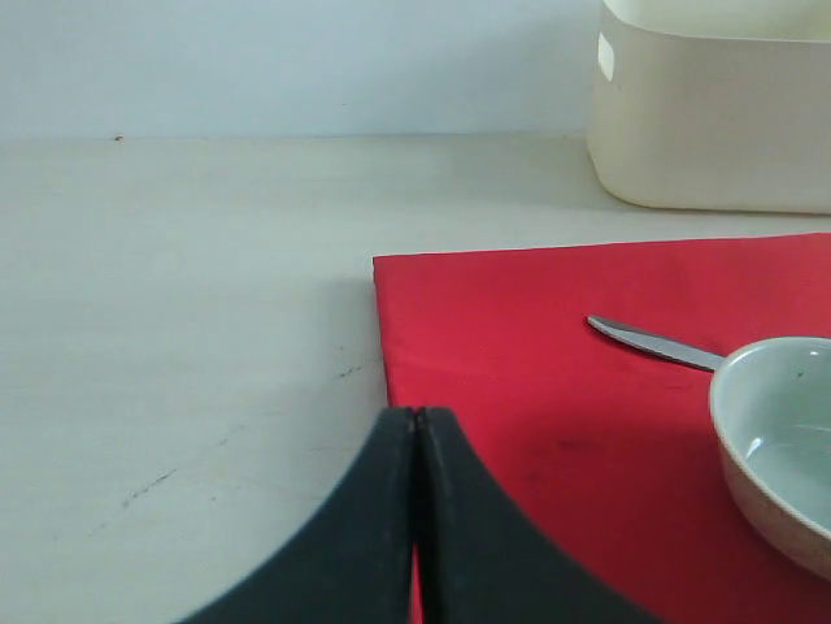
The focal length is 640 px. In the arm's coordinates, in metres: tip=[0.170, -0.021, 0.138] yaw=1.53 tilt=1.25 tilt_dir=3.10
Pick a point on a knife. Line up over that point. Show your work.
Knife: at (655, 345)
Going straight down, the gripper lands: below the image
Offset right in the image ~ 0.137 m
Offset up in the image ~ 0.189 m
Image right, in the arm's axes = (cos(yaw), sin(yaw)) = (cos(1.53), sin(1.53)) = (0.041, 0.999)
Image up, in the arm's axes = (-sin(yaw), cos(yaw)) = (-0.999, 0.041)
Move = offset right * image right + offset up * image up = 0.137 * (0.041, 0.999) + 0.189 * (-0.999, 0.041) = (-0.183, 0.145) m
Goal = tip + move = (0.170, -0.021) + (-0.183, 0.145) = (-0.013, 0.124) m
Length of the move = sqrt((-0.183)**2 + 0.145**2) = 0.233 m
Lined up to begin with (within 0.02 m)? 0.233 >= 0.02, so no
